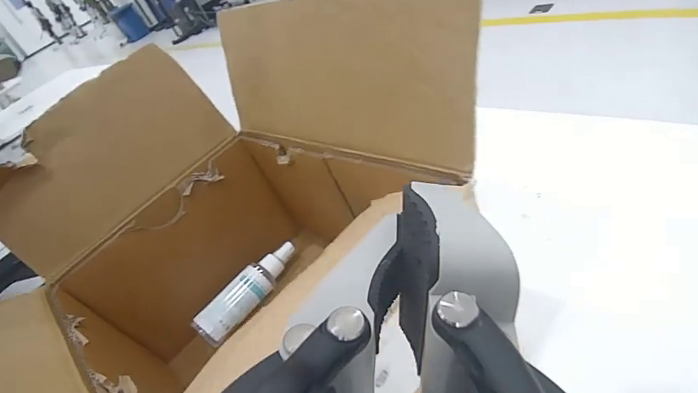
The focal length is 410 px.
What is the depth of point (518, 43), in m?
2.093
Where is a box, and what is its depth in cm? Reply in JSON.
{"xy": [91, 224], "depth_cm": 36.9}
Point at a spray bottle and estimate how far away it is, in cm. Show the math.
Pixel: (242, 293)
Edge pixels: (203, 335), (293, 245)
Apparent size = sqrt((293 - 203)^2 + (335 - 245)^2) = 127 px
Physical size ≈ 13.4 cm
Depth = focal length * physical size / apparent size = 410 * 13.4 / 127 = 43.3 cm
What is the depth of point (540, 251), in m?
0.404
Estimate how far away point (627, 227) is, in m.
0.392
